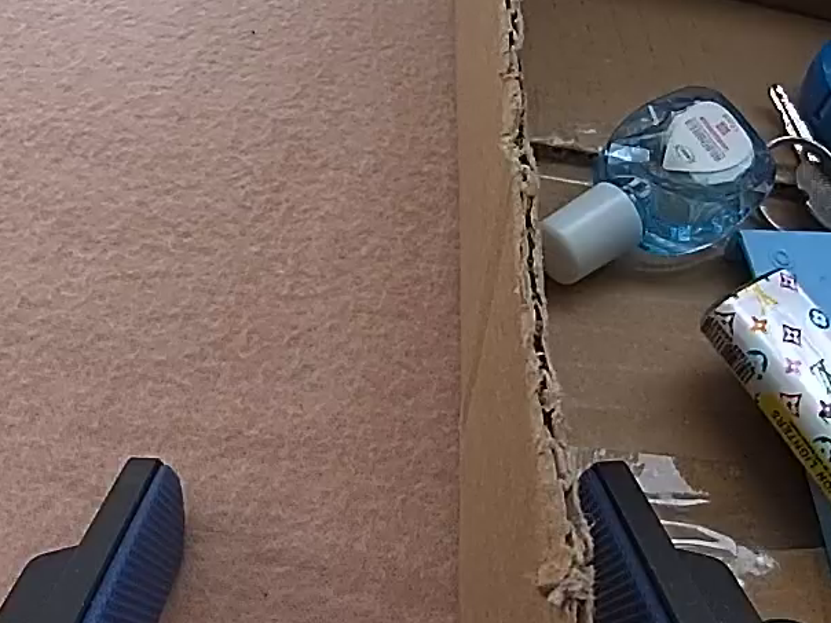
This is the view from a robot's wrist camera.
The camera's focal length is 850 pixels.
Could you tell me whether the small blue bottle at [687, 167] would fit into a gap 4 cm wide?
yes
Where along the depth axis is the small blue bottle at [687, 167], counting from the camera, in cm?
15.3
